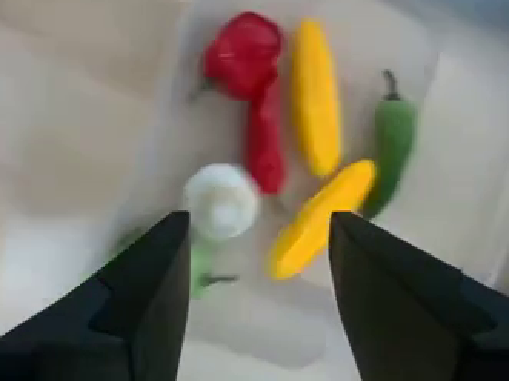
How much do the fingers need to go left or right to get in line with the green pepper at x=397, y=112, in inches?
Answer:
2.5 inches right
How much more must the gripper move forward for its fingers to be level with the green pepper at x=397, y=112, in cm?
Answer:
10.8 centimetres
